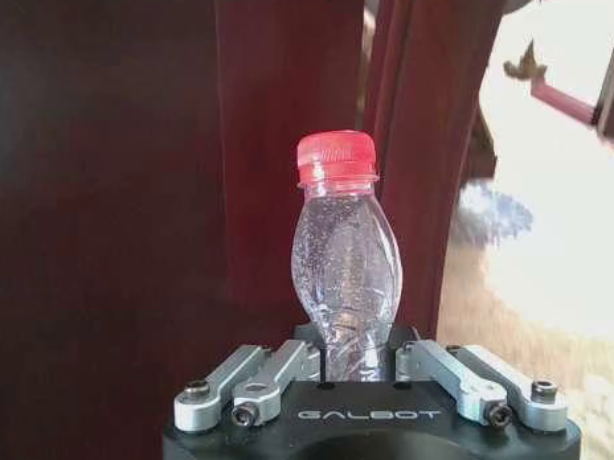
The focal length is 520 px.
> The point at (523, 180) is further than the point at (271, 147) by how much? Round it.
0.79 m more distance.
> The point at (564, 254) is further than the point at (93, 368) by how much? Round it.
0.44 m more distance.
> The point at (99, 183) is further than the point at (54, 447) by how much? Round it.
0.10 m more distance.
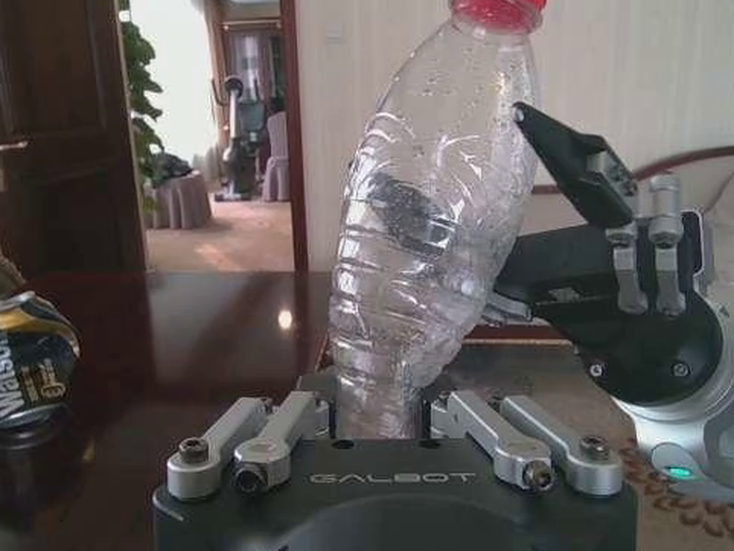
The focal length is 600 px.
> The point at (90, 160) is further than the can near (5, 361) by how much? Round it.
1.90 m more distance.
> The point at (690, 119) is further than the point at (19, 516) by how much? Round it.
1.96 m more distance.
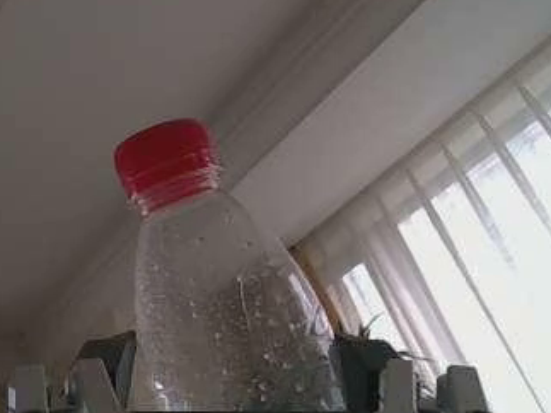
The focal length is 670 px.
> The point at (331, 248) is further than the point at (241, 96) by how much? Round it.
0.82 m more distance.
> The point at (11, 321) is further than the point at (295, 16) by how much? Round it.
1.01 m more distance.
